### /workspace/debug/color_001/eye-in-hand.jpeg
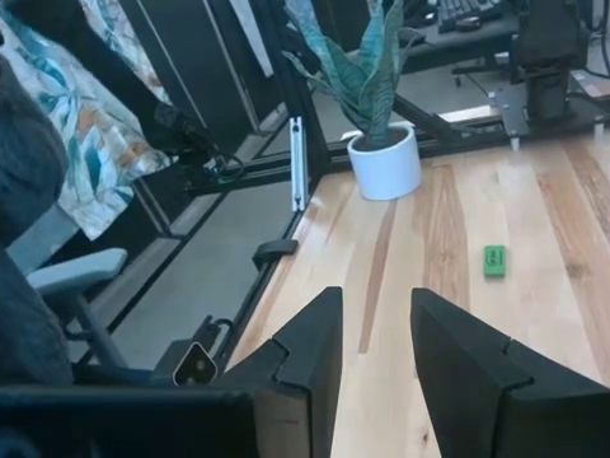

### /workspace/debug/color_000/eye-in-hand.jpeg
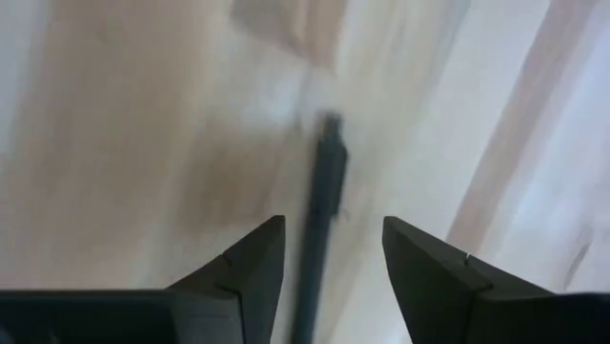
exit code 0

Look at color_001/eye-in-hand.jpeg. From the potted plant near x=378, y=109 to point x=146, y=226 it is 7.6 feet.
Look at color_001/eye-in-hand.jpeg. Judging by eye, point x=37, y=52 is 6.7 feet from the camera.
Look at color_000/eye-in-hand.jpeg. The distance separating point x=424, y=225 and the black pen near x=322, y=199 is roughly 0.2 feet.
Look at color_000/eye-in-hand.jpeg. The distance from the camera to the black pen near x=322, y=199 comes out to 0.4 feet.
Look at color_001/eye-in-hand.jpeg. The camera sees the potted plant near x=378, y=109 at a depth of 1.7 feet.
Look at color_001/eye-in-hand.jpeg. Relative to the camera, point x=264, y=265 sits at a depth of 1.8 feet.
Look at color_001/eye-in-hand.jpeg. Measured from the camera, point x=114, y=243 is 7.7 feet away.
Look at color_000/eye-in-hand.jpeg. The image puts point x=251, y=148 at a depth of 0.4 feet.
